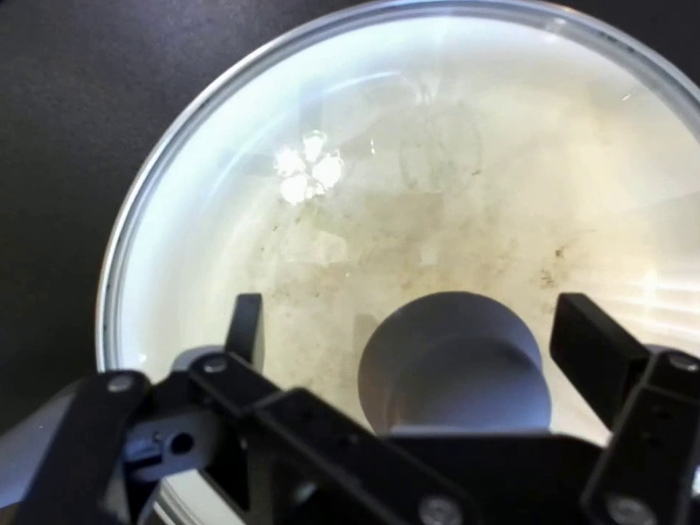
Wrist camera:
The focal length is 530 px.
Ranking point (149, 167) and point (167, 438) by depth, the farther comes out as point (149, 167).
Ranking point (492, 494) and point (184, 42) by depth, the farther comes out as point (184, 42).
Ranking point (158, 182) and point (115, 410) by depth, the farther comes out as point (158, 182).
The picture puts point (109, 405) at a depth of 0.097 m.
